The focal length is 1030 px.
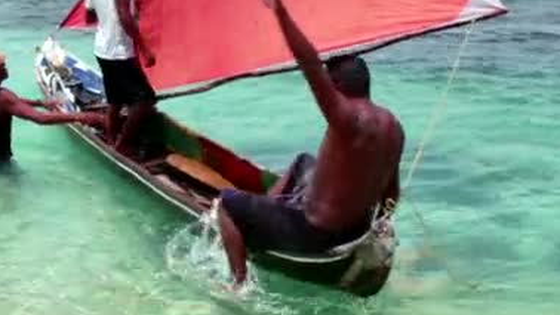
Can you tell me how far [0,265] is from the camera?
7.83 metres

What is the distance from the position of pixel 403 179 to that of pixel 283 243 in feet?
14.3

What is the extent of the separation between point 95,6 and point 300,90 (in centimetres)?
775

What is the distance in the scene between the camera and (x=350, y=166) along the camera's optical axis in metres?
5.88

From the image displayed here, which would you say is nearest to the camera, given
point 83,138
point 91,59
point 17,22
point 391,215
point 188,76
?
point 391,215

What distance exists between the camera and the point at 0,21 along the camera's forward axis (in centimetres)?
2713

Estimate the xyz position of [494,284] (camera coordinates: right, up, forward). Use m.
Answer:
(1.61, -0.96, 7.73)

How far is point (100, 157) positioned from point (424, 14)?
4812 millimetres

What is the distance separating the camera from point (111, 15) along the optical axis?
29.1 ft

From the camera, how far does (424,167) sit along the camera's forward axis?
11317mm

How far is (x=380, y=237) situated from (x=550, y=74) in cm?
1288

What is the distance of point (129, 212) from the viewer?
9.17 meters

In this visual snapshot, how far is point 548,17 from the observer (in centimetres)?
2902

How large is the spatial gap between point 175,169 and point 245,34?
2.13 meters

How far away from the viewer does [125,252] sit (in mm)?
8219

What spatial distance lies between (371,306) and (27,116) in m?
3.69

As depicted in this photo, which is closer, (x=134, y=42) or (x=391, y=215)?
(x=391, y=215)

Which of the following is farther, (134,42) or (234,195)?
(134,42)

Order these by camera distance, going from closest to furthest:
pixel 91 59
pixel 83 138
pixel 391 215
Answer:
pixel 391 215, pixel 83 138, pixel 91 59

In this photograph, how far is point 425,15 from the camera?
251 inches

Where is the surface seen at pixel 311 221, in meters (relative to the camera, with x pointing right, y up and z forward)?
(0.20, -0.39, 6.32)

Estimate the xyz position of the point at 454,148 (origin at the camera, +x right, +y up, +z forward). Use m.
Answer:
(2.09, 0.11, 12.30)

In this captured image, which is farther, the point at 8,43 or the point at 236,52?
the point at 8,43
